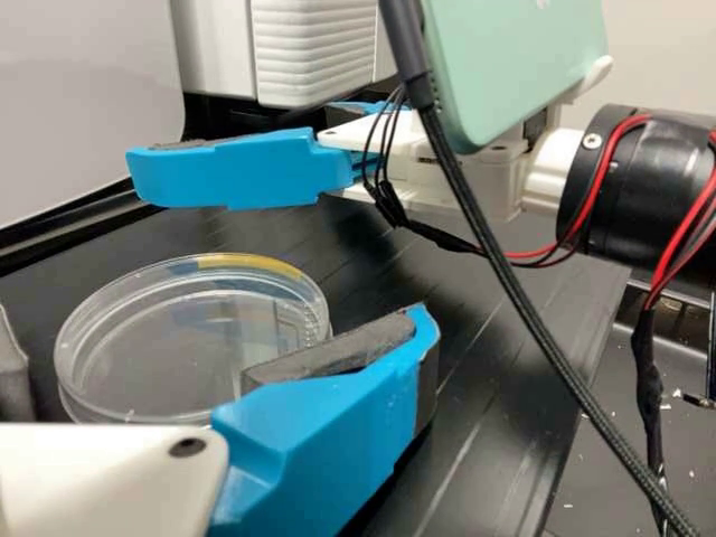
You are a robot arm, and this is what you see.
From where the camera stands, is the spot at (693, 434) or the spot at (519, 418) closer? -> The spot at (519, 418)
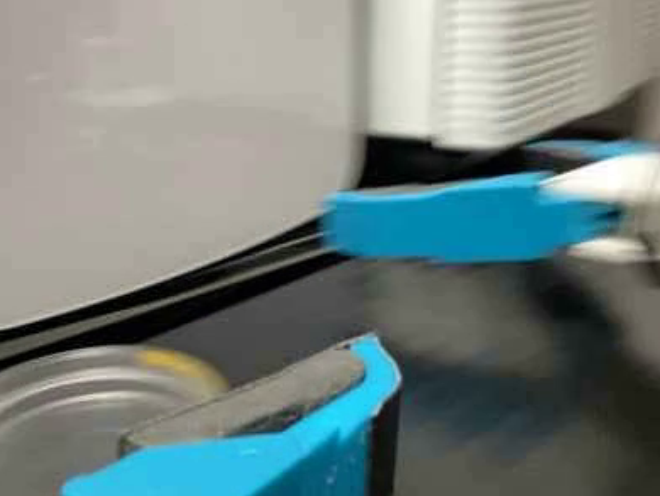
From where the camera stands, is the spot at (594, 36) or the spot at (341, 55) closer? -> The spot at (341, 55)
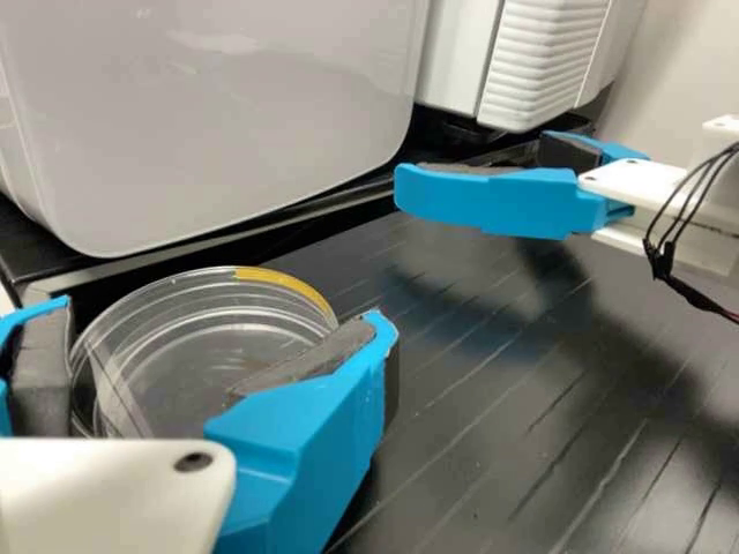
From where the camera stands, is the spot at (497, 284) or the spot at (661, 360) closer? -> The spot at (661, 360)
